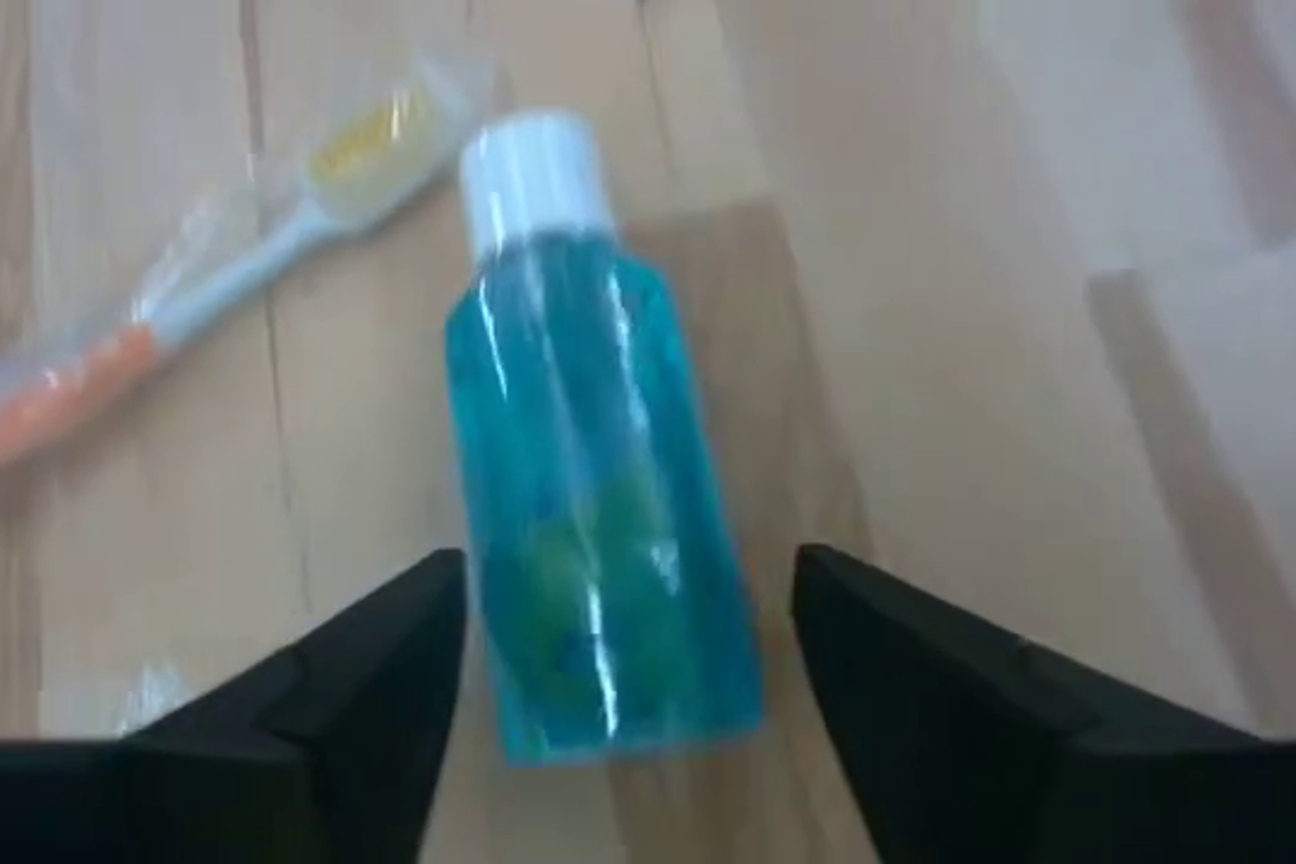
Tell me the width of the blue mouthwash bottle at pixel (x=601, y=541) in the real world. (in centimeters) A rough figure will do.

Approximately 3 cm.

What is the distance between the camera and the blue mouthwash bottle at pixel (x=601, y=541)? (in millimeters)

95 mm from the camera.

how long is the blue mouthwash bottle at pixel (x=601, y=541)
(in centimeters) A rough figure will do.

About 9 cm.

